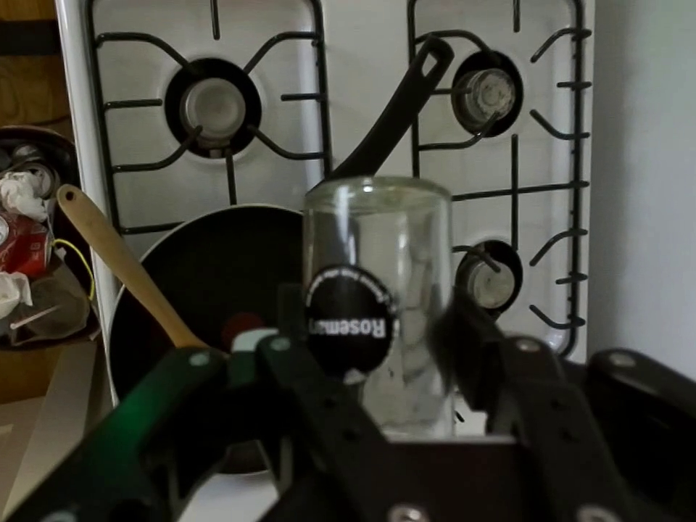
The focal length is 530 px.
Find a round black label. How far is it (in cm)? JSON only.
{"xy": [351, 323], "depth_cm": 14.5}
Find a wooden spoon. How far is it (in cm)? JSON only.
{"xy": [84, 214], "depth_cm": 40.8}
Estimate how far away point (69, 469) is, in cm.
8.7
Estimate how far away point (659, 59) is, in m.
0.636
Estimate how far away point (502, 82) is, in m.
0.616
